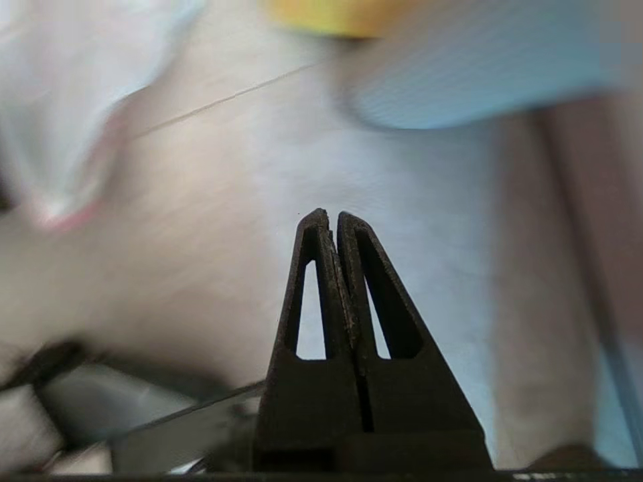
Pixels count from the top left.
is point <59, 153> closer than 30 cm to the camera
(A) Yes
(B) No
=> B
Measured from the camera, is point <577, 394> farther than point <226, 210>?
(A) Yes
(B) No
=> A
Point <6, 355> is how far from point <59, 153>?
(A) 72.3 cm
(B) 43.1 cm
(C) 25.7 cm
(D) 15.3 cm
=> B
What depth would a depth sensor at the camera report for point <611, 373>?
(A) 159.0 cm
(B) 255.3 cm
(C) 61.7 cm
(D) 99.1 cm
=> D
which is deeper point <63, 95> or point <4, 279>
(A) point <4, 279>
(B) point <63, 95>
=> A
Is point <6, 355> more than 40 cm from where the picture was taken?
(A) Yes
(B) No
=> A
